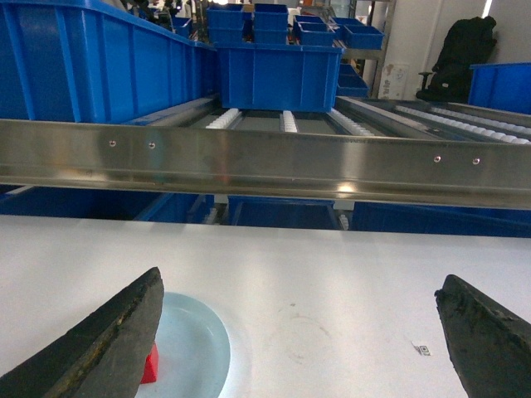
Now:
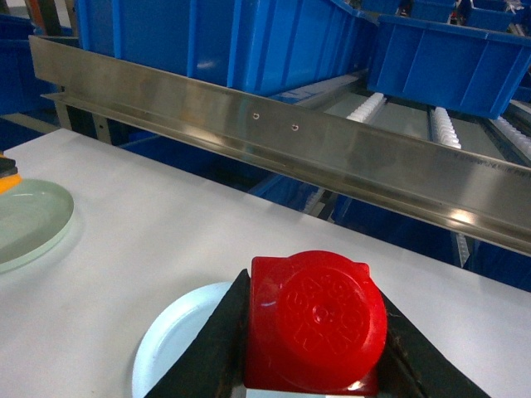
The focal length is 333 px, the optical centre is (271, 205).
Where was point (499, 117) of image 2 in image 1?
[332, 109]
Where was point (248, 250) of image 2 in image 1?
[138, 268]
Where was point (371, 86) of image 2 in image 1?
[225, 104]
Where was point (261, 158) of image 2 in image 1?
[130, 182]
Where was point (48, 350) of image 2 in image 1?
out of view
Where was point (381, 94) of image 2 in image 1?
[235, 109]
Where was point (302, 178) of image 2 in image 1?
[172, 189]
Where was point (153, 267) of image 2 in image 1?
[38, 312]
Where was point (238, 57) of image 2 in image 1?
[80, 93]
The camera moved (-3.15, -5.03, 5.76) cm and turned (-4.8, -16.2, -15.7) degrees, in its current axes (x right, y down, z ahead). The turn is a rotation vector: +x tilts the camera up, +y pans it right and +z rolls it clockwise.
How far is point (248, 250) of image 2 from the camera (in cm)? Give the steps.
In image 1: (138, 268)
Lens distortion: small
Corrected for the turn = (138, 268) rotated by (4.8, 16.2, 15.7) degrees = (231, 213)
Shift in y = 213 − 250 = -37 px
Pixels from centre = 213 − 205 = 8 px
Depth = (focal length × move down − pixels from centre × move ahead) / shift = (333 × (-5.03) − 8 × 5.76) / (-37) = (-1674.99 − 46.08) / (-37) = -1721.07 / (-37) = 46.5 cm
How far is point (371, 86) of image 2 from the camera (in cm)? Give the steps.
In image 1: (225, 104)
Lens distortion: small
Corrected for the turn = (225, 104) rotated by (4.8, 16.2, 15.7) degrees = (353, 75)
Shift in x = 353 − 371 = -18 px
Pixels from centre = 353 − 271 = 82 px
Depth = (focal length × move right − pixels from centre × move ahead) / shift = (333 × (-3.15) − 82 × 5.76) / (-18) = (-1048.95 − 472.32) / (-18) = -1521.27 / (-18) = 84.5 cm
